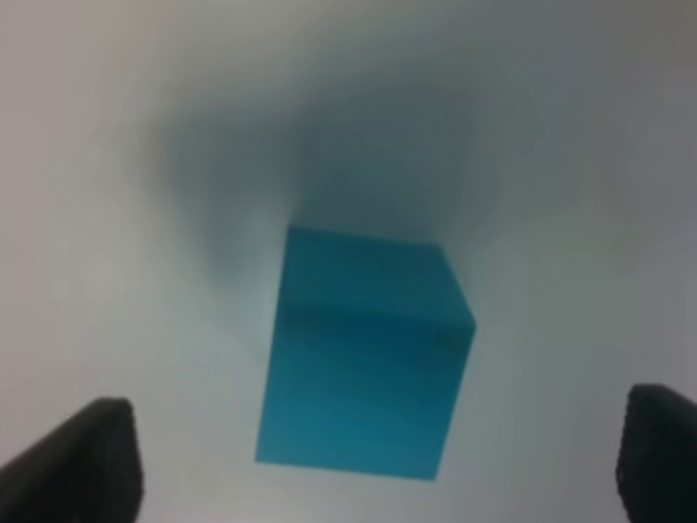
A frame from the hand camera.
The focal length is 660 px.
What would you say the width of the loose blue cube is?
3.8 centimetres

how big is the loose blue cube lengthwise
5.7 centimetres

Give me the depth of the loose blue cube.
13.0 centimetres

